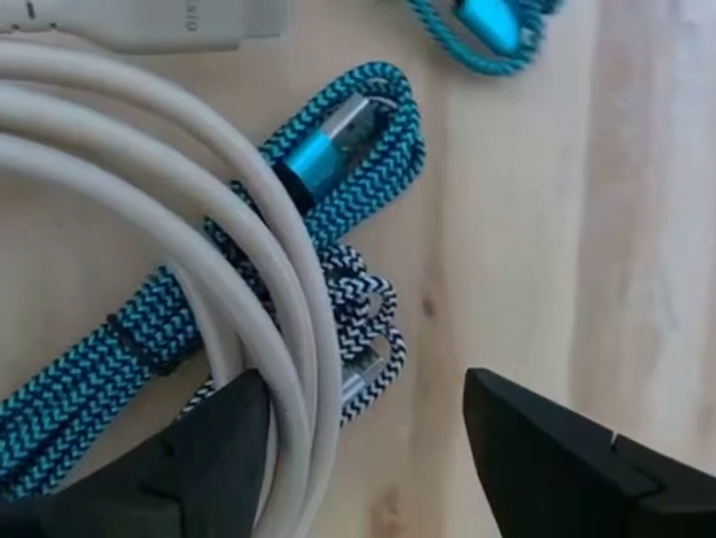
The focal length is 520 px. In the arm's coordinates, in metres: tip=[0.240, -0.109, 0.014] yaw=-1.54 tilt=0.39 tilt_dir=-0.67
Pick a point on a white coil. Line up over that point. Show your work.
White coil: pixel (279, 347)
Where the gripper would land: (352, 379)
Gap right in the image ≈ -0.019 m
Gap up in the image ≈ 0.010 m
Image right, in the arm's axes = (cos(yaw), sin(yaw)) = (cos(-1.54), sin(-1.54)) = (0.031, -1.000)
Image up, in the arm's axes = (-sin(yaw), cos(yaw)) = (1.000, 0.031)
Move = gap right × image right + gap up × image up = -0.019 × (0.031, -1.000) + 0.010 × (1.000, 0.031) = (0.009, 0.019) m
Goal = tip + move = (0.240, -0.109) + (0.009, 0.019) = (0.249, -0.090) m
Length of the move = √(0.009² + 0.019²) = 0.021 m
Already lined up (within 0.02 m)? 0.021 ≥ 0.02, so no
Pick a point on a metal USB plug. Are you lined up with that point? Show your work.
Metal USB plug: pixel (335, 137)
Where the gripper would land: (352, 379)
Gap right in the image ≈ -0.003 m
Gap up in the image ≈ 0.054 m
Image right, in the arm's axes = (cos(yaw), sin(yaw)) = (cos(-1.54), sin(-1.54)) = (0.031, -1.000)
Image up, in the arm's axes = (-sin(yaw), cos(yaw)) = (1.000, 0.031)
Move = gap right × image right + gap up × image up = -0.003 × (0.031, -1.000) + 0.054 × (1.000, 0.031) = (0.054, 0.005) m
Goal = tip + move = (0.240, -0.109) + (0.054, 0.005) = (0.294, -0.104) m
Length of the move = √(0.054² + 0.005²) = 0.054 m
Lined up (within 0.02 m)? 0.054 ≥ 0.02, so no
